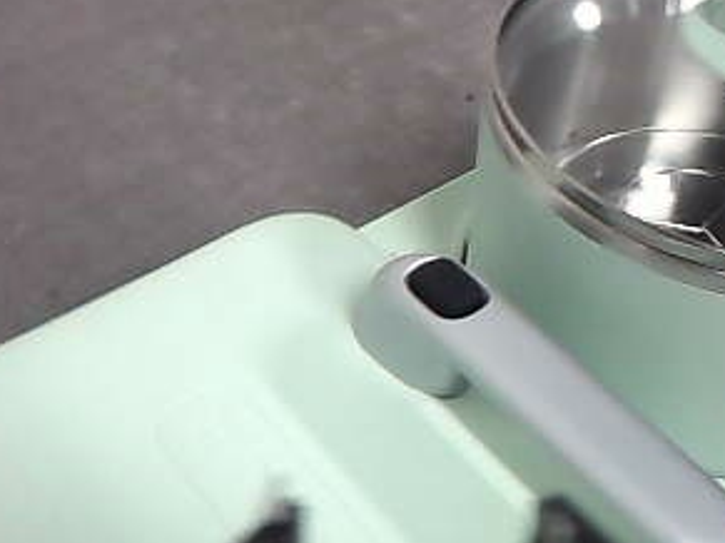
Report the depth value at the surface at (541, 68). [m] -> 0.364 m, roughly.
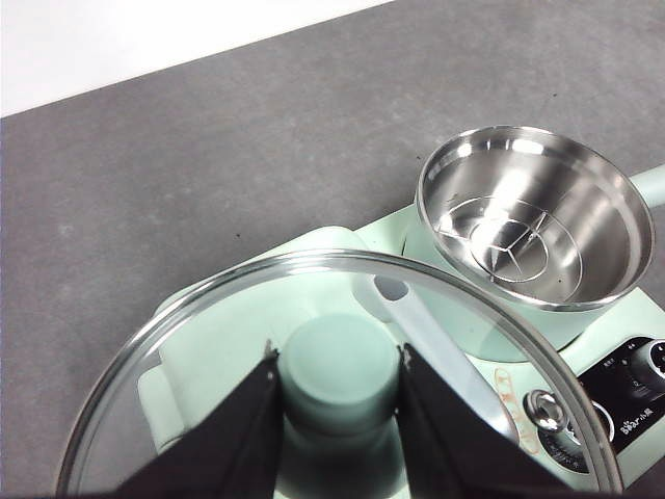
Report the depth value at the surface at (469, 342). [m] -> 0.321 m, roughly.
